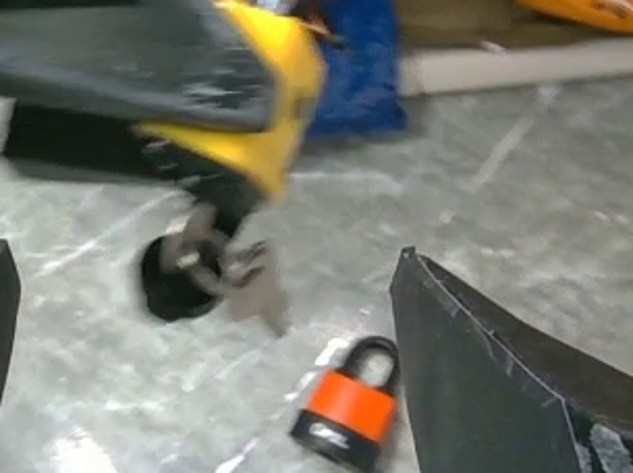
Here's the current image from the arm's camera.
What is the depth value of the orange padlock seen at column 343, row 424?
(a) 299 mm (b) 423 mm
(b) 423 mm
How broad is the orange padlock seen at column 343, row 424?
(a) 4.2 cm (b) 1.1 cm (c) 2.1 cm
(a) 4.2 cm
